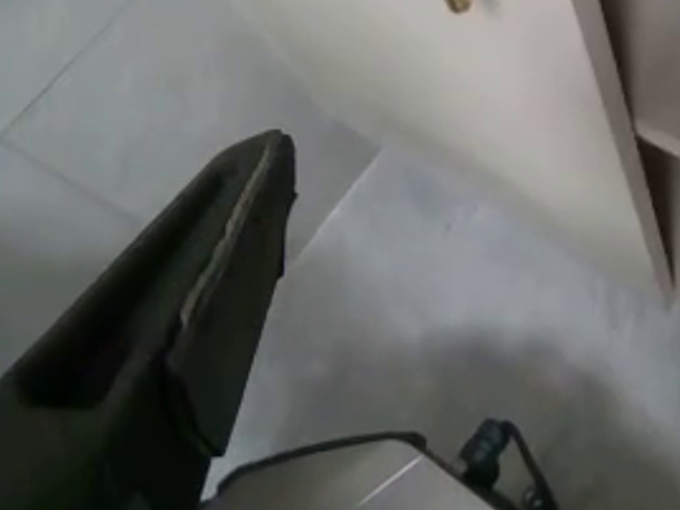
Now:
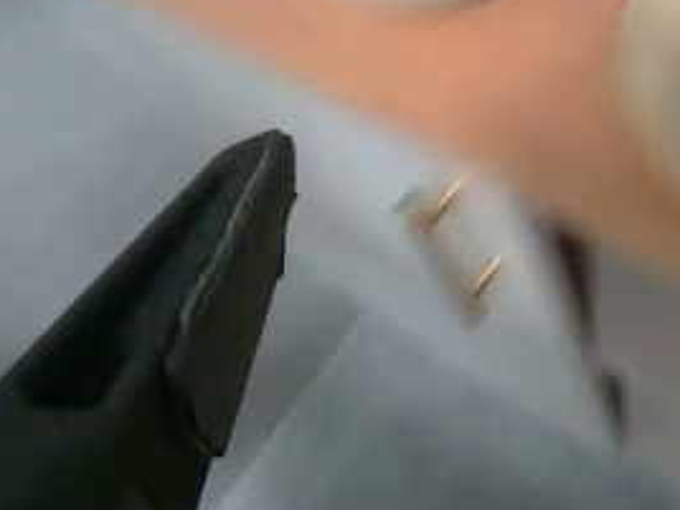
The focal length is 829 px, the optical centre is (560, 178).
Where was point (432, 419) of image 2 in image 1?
[452, 270]
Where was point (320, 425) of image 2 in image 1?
[328, 275]
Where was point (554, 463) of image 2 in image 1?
[591, 318]
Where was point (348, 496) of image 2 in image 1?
[358, 351]
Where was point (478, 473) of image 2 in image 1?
[503, 328]
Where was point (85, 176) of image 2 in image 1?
out of view
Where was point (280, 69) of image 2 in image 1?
out of view
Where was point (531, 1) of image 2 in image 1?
out of view
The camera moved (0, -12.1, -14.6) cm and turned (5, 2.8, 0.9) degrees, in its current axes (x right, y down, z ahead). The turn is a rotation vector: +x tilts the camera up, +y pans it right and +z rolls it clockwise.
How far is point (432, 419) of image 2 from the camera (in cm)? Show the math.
Same point in image 1: (452, 270)
Lens distortion: small
Without the rotation = (452, 270) rotated by (-5, -2.8, -0.9) degrees = (411, 347)
Parallax in y = 347 - 419 = -72 px
Pixels from centre = 347 - 178 = 169 px
Depth = (focal length * move down - pixels from centre * move ahead) / parallax = (829 * (-12.1) - 169 * (-14.6)) / (-72) = (-10030.9 - (-2467.4)) / (-72) = -7563.5 / (-72) = 105.0 cm
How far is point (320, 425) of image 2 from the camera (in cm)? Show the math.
Same point in image 1: (328, 275)
Lens distortion: small
Without the rotation = (328, 275) rotated by (-5, -2.8, -0.9) degrees = (282, 355)
Parallax in y = 355 - 425 = -70 px
Pixels from centre = 355 - 178 = 177 px
Depth = (focal length * move down - pixels from centre * move ahead) / parallax = (829 * (-12.1) - 177 * (-14.6)) / (-70) = (-10030.9 - (-2584.2)) / (-70) = -7446.7 / (-70) = 106.4 cm
